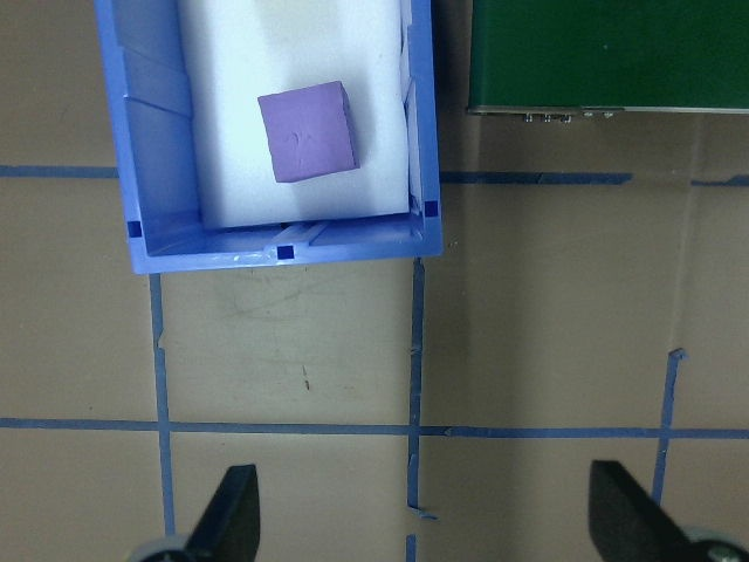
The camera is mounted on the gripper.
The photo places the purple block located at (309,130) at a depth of 15.8 inches.
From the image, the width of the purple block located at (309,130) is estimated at 2.5 inches.
